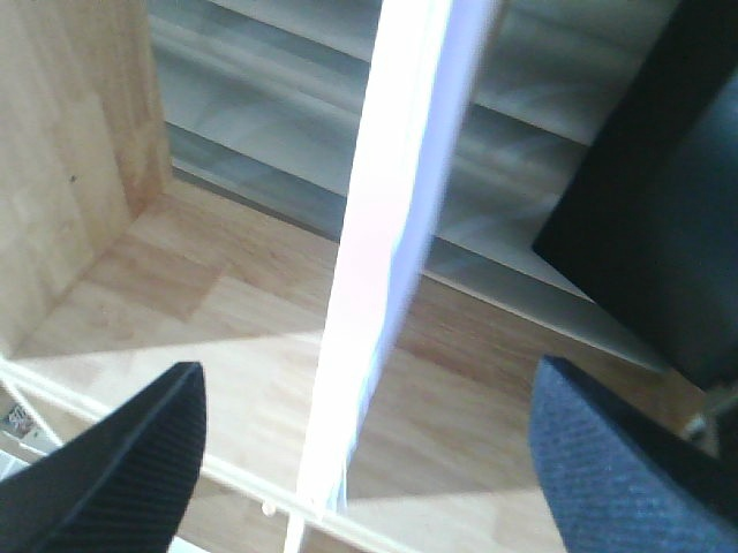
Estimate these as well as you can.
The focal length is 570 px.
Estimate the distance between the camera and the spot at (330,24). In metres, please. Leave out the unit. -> 0.619
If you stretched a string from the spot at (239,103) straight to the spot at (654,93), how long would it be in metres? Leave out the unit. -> 0.469
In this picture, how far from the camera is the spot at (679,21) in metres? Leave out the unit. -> 0.438
